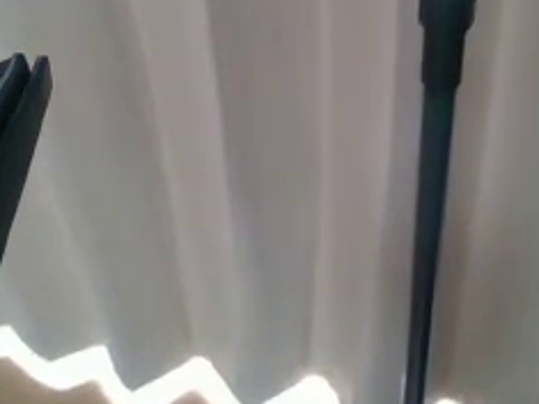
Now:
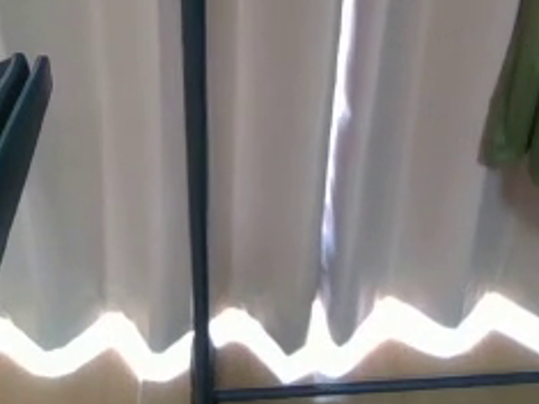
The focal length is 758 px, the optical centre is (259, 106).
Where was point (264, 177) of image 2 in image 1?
[505, 273]
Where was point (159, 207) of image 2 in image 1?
[376, 287]
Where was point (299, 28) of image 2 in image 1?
out of view
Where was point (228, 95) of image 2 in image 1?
[470, 178]
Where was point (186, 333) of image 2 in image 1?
out of view
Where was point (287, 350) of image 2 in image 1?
out of view
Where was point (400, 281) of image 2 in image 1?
out of view
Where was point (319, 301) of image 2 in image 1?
out of view
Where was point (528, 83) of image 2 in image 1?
out of view
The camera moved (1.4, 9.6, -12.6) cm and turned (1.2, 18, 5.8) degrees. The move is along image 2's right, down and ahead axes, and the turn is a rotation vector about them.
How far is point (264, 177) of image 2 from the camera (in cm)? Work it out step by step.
Same point in image 1: (505, 273)
Lens distortion: small
Corrected for the turn = (505, 273) rotated by (-1.2, -18, -5.8) degrees = (275, 268)
Parallax in y = 268 - 177 = 91 px
Pixels from centre = 268 - 106 = 162 px
Depth = (focal length * move down - pixels from centre * move ahead) / parallax = (758 * 9.6 - 162 * (-12.6)) / 91 = (7276.8 - (-2041.2)) / 91 = 9318 / 91 = 102.4 cm
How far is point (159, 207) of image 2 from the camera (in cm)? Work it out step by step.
Same point in image 1: (376, 287)
Lens distortion: small
Corrected for the turn = (376, 287) rotated by (-1.2, -18, -5.8) degrees = (155, 303)
Parallax in y = 303 - 207 = 96 px
Pixels from centre = 303 - 106 = 197 px
Depth = (focal length * move down - pixels from centre * move ahead) / parallax = (758 * 9.6 - 197 * (-12.6)) / 96 = (7276.8 - (-2482.2)) / 96 = 9759 / 96 = 101.7 cm
